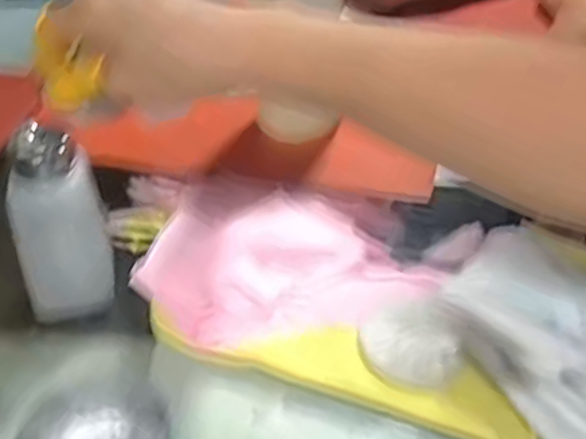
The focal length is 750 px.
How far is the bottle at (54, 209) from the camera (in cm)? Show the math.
Edge pixels: (30, 120), (81, 318)
True size ≈ 13.2 cm
Size in pixels = sqrt((81 - 30)^2 + (318 - 120)^2) = 204 px
Depth = focal length * true size / size in pixels = 750 * 13.2 / 204 = 48.5 cm
